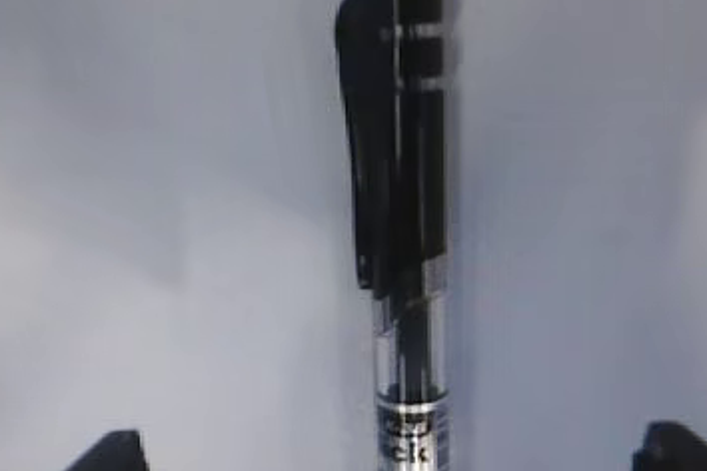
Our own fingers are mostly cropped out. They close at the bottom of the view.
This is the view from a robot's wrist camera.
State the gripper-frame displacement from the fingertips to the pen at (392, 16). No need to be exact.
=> Right 0 inches; up 2 inches; forward 2 inches.
